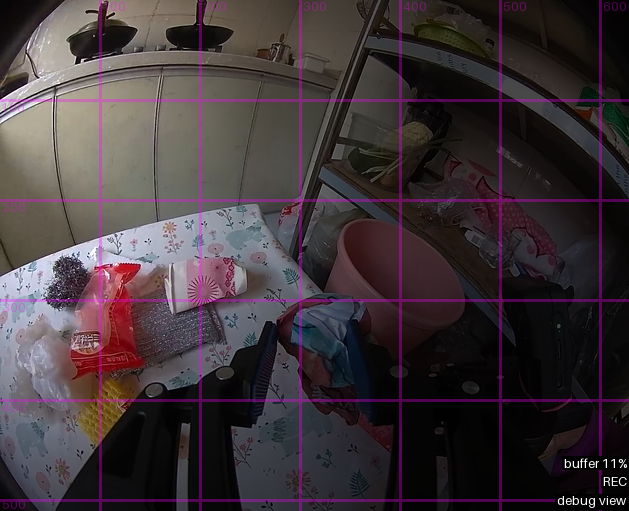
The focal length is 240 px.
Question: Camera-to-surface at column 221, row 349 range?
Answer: 214 mm

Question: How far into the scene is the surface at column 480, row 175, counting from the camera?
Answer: 571 mm

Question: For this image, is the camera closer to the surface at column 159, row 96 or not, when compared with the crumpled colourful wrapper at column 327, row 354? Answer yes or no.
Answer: no

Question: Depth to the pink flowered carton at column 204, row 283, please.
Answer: 227 mm

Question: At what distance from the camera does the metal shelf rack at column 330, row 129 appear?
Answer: 561 mm

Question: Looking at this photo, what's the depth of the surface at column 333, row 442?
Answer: 172 mm

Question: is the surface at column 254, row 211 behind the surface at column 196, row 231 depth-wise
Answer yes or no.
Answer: yes

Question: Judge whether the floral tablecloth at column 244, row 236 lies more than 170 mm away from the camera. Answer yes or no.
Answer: yes

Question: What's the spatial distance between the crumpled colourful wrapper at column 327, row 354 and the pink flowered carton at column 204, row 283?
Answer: 162 mm

